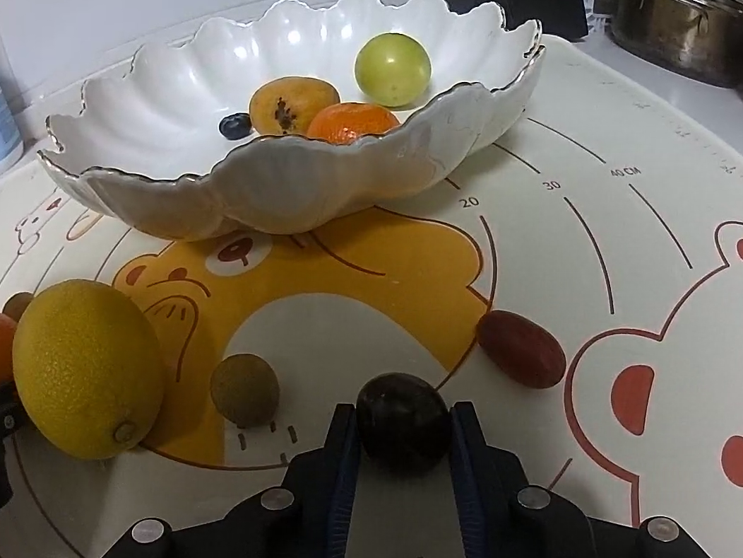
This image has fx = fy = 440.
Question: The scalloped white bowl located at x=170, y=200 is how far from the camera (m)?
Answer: Looks like 0.128m.

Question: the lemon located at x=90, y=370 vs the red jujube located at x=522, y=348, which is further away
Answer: The red jujube, it's more distant.

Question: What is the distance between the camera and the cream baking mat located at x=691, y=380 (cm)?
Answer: About 13.5cm from the camera.

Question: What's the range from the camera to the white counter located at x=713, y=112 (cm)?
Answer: Estimated at 31.2cm.

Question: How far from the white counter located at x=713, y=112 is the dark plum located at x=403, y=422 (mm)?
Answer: Best guess: 421mm.

